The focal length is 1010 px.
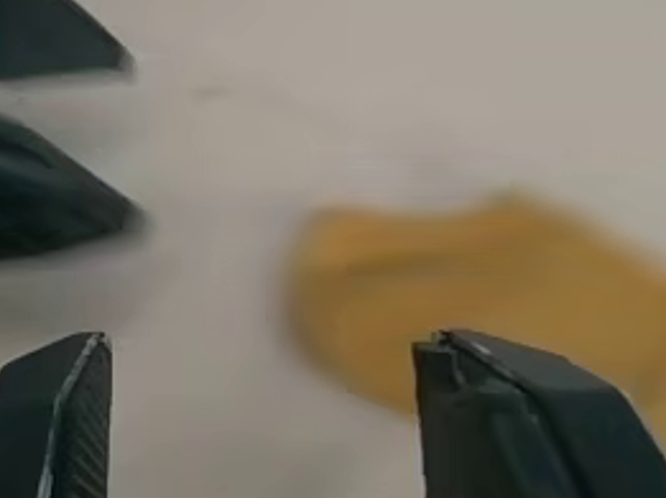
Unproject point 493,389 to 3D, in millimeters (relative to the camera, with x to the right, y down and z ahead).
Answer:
(12, 11, 80)

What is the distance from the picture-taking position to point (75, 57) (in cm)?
25.2

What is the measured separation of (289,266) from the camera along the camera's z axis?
256 millimetres

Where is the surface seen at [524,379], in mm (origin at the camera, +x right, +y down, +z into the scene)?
(14, 10, 79)

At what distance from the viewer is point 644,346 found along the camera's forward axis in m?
0.255

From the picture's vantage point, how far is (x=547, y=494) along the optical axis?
69 mm

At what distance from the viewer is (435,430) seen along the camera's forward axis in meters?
0.094

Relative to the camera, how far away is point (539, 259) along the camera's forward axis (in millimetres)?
271

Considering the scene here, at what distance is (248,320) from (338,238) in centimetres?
4.0

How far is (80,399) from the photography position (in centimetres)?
7.7

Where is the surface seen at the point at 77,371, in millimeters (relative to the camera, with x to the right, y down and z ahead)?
(-21, 10, 79)

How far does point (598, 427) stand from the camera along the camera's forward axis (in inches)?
2.89

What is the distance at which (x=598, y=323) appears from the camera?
0.258 metres
